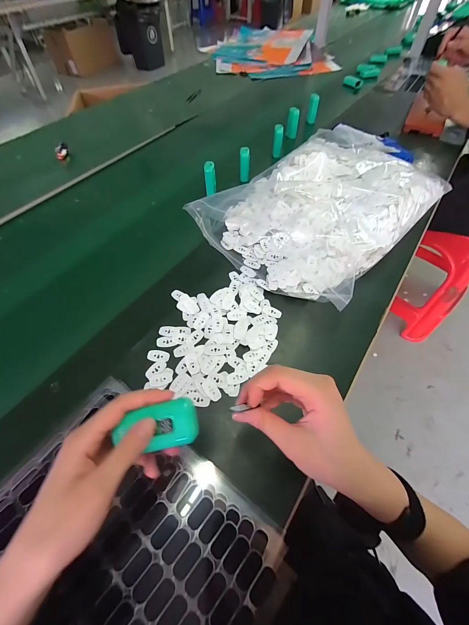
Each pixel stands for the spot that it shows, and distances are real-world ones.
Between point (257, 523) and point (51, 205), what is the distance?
0.71 meters

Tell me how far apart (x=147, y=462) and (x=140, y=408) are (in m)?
0.05

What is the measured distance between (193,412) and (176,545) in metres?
0.16

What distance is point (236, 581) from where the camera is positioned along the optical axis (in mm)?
253

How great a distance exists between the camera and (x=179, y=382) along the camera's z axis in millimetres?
363

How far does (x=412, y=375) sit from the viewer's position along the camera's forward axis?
3.554ft

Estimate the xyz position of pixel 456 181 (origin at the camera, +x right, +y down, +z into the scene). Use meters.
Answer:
(0.667, -0.395, 0.807)

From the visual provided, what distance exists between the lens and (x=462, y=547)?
26.7cm

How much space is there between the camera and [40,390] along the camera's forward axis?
35.0 centimetres

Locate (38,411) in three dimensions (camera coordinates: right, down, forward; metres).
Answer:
(-0.251, 0.127, 0.338)

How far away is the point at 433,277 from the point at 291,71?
1081 millimetres

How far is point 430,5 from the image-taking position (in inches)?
39.67

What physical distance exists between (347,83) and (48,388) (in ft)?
4.23

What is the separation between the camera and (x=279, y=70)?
1.09 meters

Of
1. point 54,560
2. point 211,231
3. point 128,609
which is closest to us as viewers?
point 54,560

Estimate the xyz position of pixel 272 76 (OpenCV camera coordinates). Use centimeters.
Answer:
(15.1, -95.7, 107.2)

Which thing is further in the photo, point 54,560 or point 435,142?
point 435,142

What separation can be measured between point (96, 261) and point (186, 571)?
1.698 ft

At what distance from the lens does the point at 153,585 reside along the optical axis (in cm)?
25.0

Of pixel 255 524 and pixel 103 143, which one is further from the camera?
pixel 103 143

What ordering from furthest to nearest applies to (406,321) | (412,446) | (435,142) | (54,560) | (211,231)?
(406,321), (412,446), (435,142), (211,231), (54,560)

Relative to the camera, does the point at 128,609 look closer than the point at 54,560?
No

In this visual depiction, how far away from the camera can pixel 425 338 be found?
1.15 m
